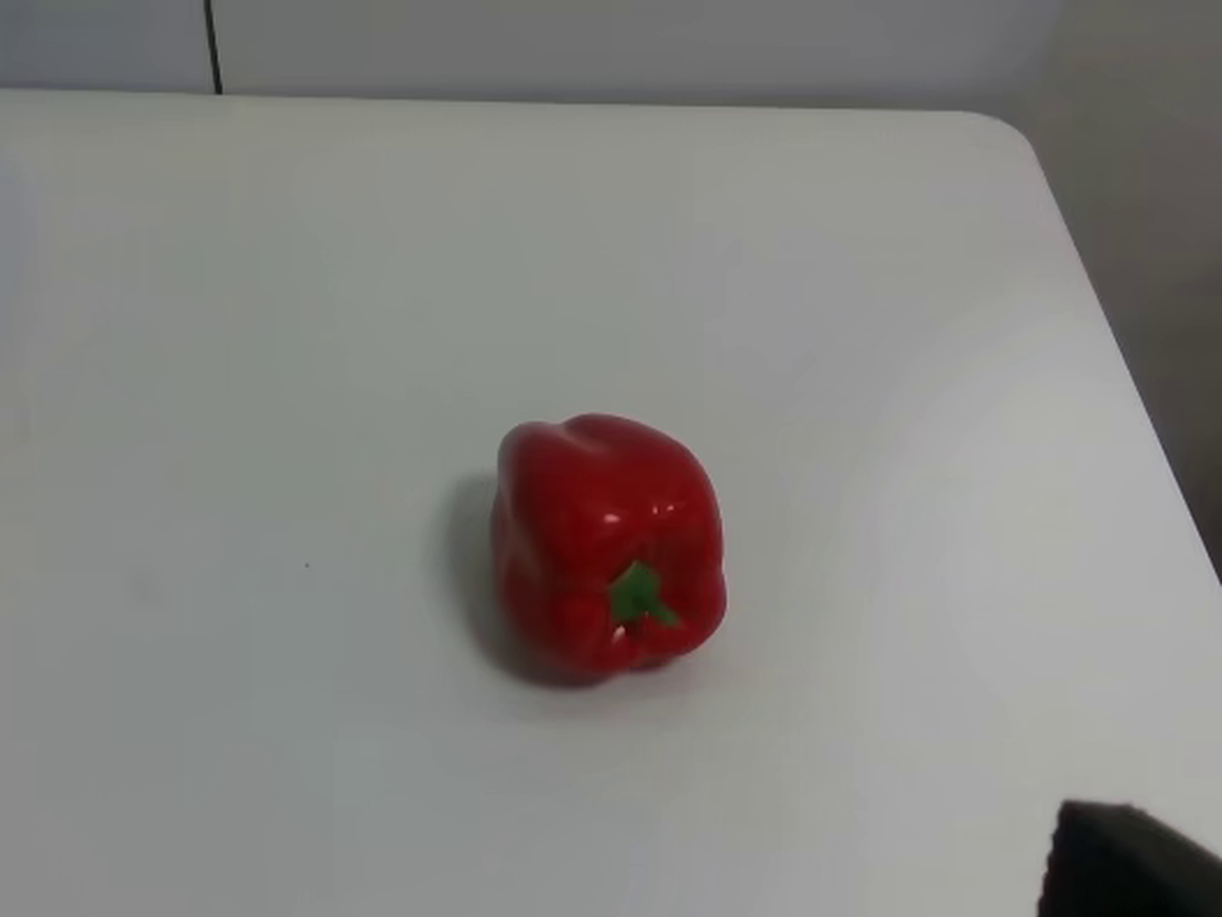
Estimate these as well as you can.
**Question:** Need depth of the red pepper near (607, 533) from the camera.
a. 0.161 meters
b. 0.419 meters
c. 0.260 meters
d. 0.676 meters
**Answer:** b

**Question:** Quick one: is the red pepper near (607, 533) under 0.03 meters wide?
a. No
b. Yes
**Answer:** a

